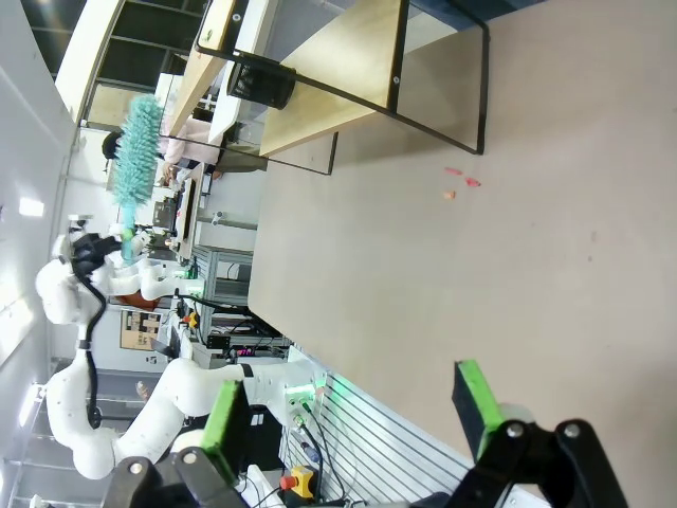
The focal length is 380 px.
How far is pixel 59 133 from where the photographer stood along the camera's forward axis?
3.342 meters

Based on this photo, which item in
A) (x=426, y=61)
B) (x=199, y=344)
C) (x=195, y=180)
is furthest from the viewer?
(x=199, y=344)

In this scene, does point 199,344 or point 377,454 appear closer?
point 377,454

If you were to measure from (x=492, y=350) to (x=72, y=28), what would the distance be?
5.450 m

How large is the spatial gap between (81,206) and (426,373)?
16.586 ft

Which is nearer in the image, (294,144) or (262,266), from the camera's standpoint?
(294,144)

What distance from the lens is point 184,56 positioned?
14.532 ft

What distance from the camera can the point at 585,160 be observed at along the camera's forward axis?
332 millimetres

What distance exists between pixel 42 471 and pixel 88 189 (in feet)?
11.155

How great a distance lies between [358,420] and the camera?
33.24 inches

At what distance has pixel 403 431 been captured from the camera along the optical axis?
0.716 m

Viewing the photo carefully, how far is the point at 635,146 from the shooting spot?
281mm

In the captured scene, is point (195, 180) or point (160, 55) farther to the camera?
point (160, 55)

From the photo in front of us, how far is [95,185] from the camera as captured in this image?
13.630ft

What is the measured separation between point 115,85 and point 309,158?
4786mm

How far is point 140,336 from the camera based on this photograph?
272.5 cm

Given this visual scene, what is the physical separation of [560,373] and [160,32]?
225.20 inches

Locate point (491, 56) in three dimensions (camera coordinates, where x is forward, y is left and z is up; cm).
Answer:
(44.4, -21.0, 28.3)

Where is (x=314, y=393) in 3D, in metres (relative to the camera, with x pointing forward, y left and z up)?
(0.979, 0.065, -0.351)

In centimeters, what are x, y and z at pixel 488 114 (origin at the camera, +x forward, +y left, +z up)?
(44.9, -19.5, 19.3)

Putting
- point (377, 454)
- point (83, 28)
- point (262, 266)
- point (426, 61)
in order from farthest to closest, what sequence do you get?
point (83, 28), point (262, 266), point (377, 454), point (426, 61)

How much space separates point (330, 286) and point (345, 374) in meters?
0.175

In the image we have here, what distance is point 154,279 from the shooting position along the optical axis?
2077 mm
